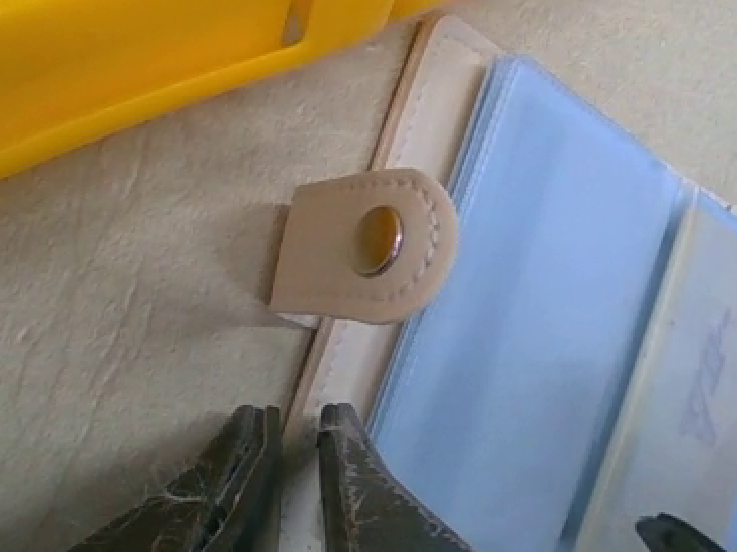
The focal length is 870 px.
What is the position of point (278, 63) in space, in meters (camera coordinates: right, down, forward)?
(-0.012, -0.028, 0.113)

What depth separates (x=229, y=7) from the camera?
0.102m

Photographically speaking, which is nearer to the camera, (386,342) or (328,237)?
(328,237)

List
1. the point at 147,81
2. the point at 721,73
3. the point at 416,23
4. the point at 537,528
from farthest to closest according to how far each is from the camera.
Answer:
the point at 721,73, the point at 537,528, the point at 416,23, the point at 147,81

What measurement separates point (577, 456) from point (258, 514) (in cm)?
10.4

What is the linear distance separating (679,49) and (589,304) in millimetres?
68

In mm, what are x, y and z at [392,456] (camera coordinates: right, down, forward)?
(4, 34, 162)

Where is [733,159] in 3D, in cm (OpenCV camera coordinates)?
(9.4, -3.0, 22.4)

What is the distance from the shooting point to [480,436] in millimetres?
175

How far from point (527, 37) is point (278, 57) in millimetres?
84

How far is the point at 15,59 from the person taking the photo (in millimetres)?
88

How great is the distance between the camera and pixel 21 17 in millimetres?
85

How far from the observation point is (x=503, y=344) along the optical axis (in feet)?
0.579

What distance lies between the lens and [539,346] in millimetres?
182

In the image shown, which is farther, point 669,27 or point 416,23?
point 669,27

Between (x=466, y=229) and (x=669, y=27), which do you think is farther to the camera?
(x=669, y=27)

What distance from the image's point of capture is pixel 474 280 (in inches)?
6.71

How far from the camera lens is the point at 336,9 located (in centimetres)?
11.1

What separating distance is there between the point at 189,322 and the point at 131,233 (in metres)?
0.018

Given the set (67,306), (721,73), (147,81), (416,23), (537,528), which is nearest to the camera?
(147,81)

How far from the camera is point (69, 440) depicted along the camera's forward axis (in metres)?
0.134

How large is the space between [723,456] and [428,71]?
129mm
